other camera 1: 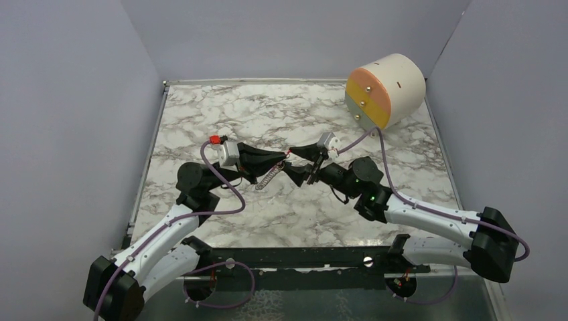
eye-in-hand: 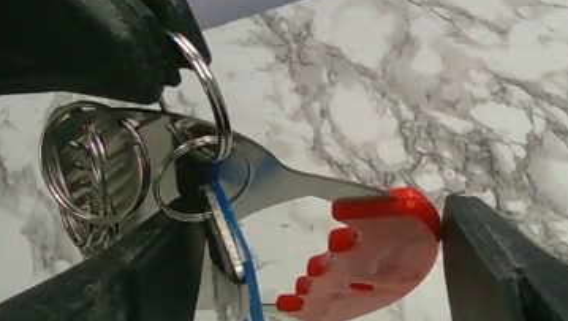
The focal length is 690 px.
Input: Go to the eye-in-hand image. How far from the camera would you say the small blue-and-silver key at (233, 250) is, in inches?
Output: 5.3
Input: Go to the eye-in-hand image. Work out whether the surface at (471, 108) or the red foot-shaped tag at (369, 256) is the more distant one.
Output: surface at (471, 108)
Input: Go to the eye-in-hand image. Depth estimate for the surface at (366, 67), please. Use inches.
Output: 25.1
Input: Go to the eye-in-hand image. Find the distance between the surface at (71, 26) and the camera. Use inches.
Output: 4.3
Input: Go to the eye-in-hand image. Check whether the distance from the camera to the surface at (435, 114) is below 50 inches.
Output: Yep.
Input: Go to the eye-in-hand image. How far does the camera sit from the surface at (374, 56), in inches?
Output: 25.6
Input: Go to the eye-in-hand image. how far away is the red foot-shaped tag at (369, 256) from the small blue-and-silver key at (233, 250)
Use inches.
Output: 1.3
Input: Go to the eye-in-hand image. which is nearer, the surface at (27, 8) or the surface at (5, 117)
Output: surface at (27, 8)
